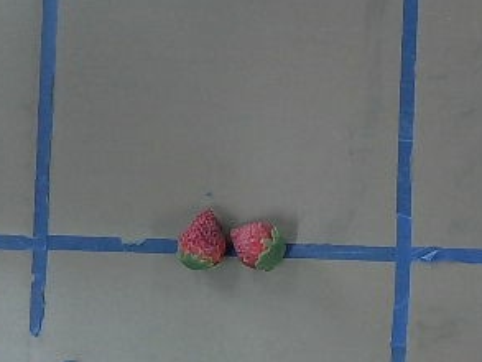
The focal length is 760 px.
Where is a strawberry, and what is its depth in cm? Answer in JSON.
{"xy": [199, 245], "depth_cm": 48.3}
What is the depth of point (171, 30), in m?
0.51
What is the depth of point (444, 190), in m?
0.51
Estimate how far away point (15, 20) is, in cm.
51.1
